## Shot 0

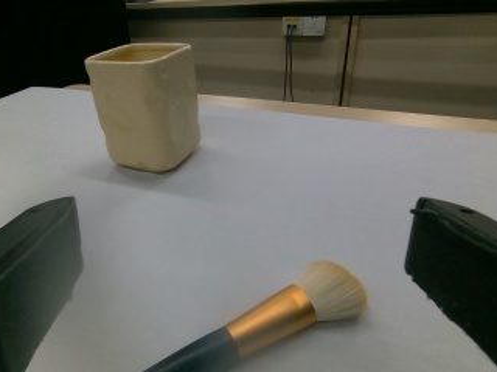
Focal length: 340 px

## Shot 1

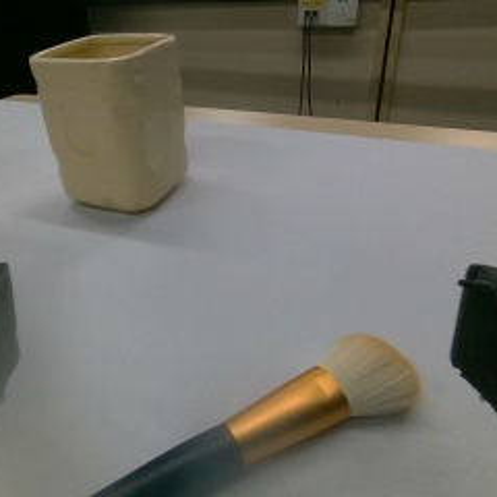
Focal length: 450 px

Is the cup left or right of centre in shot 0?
left
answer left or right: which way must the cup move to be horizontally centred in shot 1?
right
